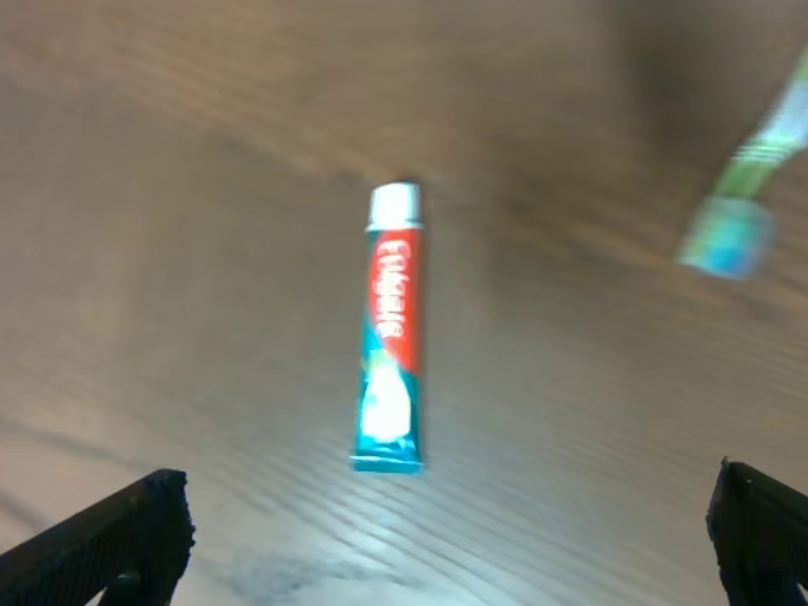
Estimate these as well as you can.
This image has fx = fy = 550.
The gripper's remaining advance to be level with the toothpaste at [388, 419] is 147 millimeters.
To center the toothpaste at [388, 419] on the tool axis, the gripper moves 25 millimeters to the left and 98 millimeters down.
